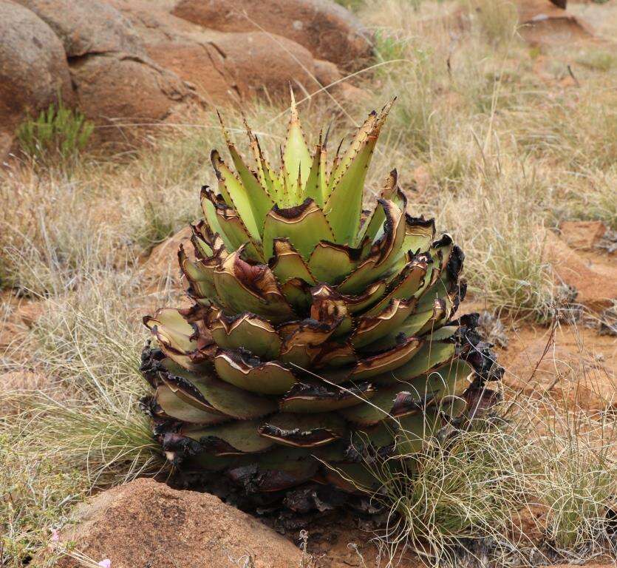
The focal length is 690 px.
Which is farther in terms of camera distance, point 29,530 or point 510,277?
point 510,277

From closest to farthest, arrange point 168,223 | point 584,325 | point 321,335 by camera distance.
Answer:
point 321,335
point 584,325
point 168,223

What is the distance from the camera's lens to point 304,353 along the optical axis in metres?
1.85

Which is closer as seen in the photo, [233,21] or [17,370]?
[17,370]

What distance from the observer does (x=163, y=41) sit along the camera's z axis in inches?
314

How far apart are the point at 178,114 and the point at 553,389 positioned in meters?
5.18

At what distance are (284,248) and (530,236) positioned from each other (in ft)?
7.33

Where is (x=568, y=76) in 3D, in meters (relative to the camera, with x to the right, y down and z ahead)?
(3.24, -2.58, 8.56)

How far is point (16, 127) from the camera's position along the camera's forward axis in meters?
5.93

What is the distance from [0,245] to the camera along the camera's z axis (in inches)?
160

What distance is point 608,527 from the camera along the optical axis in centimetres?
199

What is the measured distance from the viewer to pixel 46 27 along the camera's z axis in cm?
637

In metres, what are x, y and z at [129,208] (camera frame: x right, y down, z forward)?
(-1.25, -0.53, 4.82)

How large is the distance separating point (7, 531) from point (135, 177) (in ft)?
14.0

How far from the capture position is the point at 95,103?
6672mm

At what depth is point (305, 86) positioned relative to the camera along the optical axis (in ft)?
26.1

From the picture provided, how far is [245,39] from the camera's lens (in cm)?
802

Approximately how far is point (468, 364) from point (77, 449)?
4.23 feet

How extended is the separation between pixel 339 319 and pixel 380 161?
3.49 meters

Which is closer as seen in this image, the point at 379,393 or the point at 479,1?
the point at 379,393

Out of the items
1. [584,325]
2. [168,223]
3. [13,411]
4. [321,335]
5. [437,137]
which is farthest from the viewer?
[437,137]

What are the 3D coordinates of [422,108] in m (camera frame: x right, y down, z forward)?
(0.97, -1.50, 5.86)

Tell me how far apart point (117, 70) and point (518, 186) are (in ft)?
14.2
